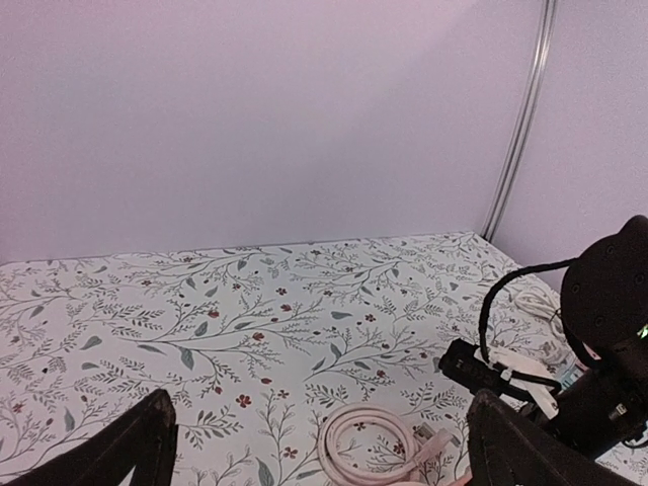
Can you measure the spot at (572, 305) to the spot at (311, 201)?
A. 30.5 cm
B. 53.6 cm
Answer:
B
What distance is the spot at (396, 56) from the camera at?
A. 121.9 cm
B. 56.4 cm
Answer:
B
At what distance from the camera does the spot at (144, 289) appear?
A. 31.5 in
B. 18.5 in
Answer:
B
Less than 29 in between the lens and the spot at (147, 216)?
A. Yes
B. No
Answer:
A
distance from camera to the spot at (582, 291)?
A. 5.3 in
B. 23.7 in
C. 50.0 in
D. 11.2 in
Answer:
A
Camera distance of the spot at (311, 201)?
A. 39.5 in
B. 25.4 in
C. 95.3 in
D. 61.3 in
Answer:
B
